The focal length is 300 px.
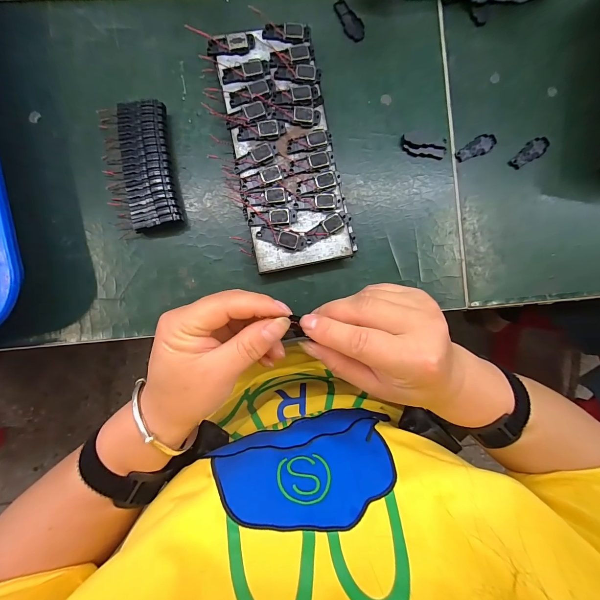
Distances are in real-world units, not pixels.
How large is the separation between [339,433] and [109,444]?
16.8cm

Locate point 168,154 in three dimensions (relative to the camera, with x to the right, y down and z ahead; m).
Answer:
(-0.109, -0.120, 0.246)

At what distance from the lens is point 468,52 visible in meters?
0.278

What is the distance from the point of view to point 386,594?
16.9cm

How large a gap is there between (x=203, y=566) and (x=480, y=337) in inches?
41.37

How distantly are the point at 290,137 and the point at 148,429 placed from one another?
9.60 inches

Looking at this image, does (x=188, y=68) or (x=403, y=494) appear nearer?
(x=403, y=494)

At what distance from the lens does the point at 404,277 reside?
0.879 feet

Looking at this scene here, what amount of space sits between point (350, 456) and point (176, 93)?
331 mm

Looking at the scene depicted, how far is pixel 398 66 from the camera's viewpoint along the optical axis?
273 millimetres

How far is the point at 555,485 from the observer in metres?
0.237

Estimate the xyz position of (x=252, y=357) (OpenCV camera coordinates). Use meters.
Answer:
(-0.030, 0.037, 0.189)

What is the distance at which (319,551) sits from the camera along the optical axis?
0.595ft

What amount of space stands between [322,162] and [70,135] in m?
0.216

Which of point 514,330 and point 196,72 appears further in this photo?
point 514,330

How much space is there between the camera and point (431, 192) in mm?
272

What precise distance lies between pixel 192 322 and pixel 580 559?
10.24 inches

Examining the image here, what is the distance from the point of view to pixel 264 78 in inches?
9.63

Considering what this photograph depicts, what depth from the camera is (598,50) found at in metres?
0.289

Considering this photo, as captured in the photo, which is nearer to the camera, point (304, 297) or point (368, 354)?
point (368, 354)

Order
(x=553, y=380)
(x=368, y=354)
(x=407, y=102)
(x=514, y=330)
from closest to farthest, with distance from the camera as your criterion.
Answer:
(x=368, y=354) → (x=407, y=102) → (x=514, y=330) → (x=553, y=380)

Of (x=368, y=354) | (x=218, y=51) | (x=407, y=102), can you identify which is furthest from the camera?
(x=407, y=102)

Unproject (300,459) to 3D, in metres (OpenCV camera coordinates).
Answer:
(0.001, 0.117, 0.218)
